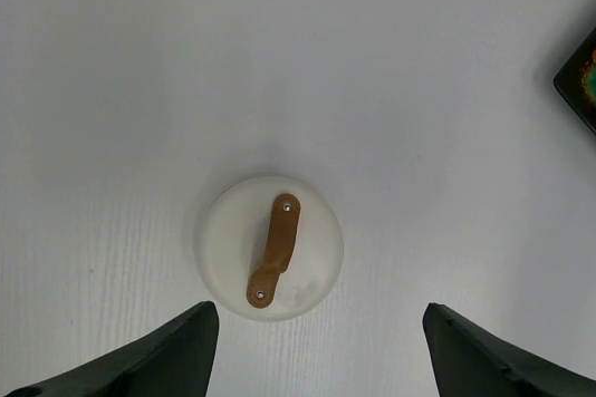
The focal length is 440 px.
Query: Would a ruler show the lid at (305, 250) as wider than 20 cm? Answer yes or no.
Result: no
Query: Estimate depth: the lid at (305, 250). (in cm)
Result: about 31.6 cm
